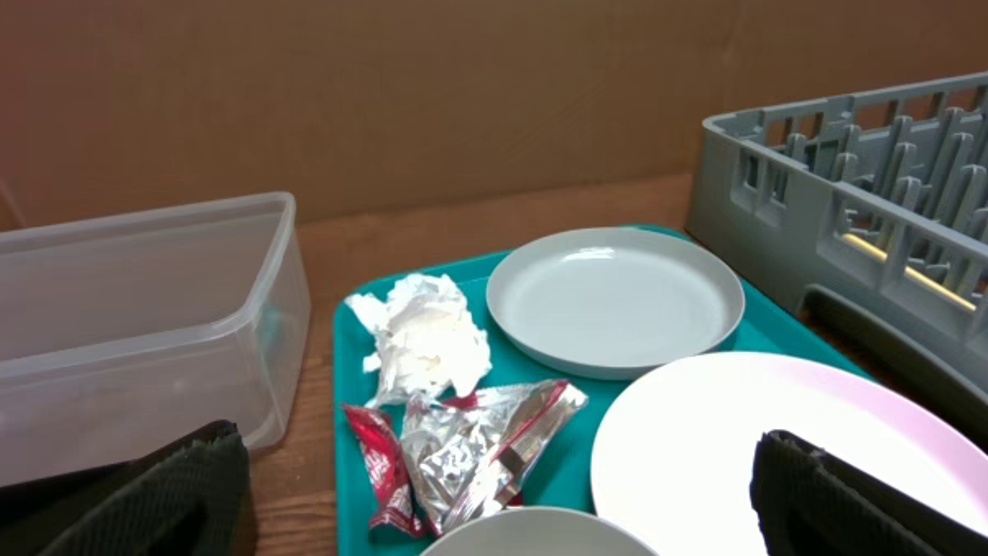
| L/R of the red-and-silver wrapper at (475,438) w.r.t. gripper | left |
| end effector to the red-and-silver wrapper at (475,438) axial | 14 cm |
| axial distance tip to the white plate at (615,300) | 29 cm |
